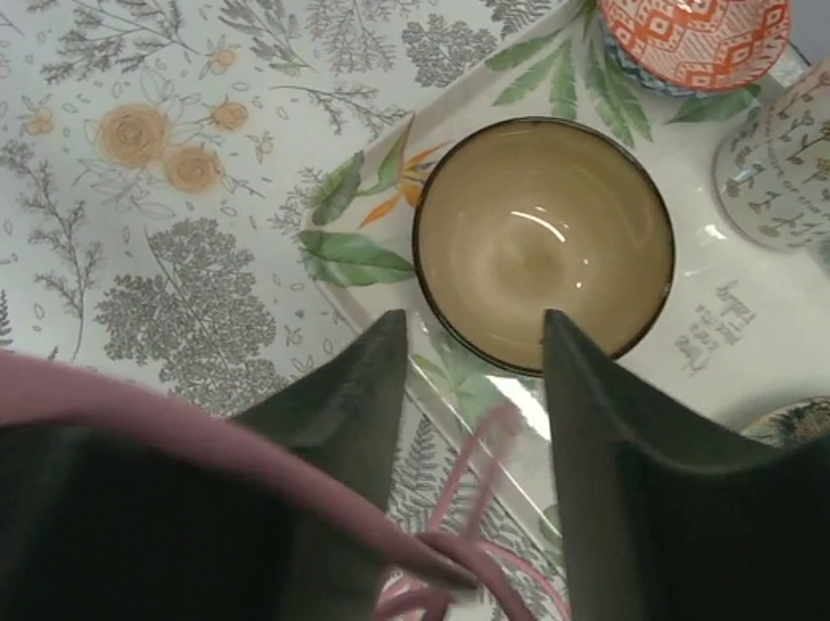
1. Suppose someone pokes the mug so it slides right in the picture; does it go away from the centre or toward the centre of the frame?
away from the centre
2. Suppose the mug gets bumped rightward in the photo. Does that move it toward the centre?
no
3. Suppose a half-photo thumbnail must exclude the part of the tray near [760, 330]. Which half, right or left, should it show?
left
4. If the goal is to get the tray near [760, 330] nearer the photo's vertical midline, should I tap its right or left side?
right
